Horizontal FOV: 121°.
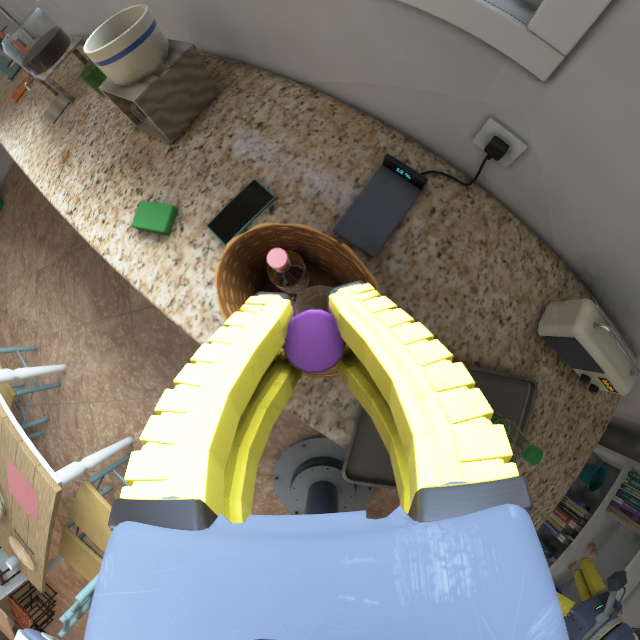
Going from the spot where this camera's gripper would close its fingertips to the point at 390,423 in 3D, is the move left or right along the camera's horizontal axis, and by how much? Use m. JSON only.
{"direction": "right", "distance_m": 0.029}

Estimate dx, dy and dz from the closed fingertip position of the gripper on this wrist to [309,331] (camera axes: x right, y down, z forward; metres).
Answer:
(-0.002, -0.001, -0.017)

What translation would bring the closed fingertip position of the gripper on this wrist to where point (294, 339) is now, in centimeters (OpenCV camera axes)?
(-0.9, 0.3, -1.6)

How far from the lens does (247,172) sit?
588mm

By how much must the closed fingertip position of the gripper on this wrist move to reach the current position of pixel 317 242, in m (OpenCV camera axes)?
(-0.001, -0.120, 0.292)

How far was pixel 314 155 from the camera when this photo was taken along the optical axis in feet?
1.912

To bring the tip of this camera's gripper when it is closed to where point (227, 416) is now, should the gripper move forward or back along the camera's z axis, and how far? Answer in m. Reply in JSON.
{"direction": "back", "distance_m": 0.063}

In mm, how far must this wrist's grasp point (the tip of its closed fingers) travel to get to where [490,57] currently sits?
475

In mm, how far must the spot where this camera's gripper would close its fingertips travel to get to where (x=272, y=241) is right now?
348

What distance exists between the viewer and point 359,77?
480 mm

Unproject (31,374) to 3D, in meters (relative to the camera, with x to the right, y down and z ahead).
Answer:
(-1.741, 0.329, 1.219)

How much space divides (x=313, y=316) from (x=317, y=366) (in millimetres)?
22

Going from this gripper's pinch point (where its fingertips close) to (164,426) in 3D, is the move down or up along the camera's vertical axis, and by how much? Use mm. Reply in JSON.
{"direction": "down", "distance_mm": 24}

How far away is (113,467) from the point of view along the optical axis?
132.2 centimetres

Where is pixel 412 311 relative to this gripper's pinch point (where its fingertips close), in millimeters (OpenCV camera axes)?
(181, -22, 422)

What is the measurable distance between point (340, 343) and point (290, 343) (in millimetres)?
22

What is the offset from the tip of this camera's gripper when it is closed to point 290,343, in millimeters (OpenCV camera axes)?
(-10, 4, -16)

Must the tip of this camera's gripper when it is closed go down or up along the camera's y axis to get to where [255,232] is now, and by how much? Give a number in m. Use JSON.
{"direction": "up", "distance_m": 0.131}

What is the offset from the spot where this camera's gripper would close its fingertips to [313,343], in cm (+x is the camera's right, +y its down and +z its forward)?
(0.0, 0.4, -1.7)

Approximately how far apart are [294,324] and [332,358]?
22 millimetres
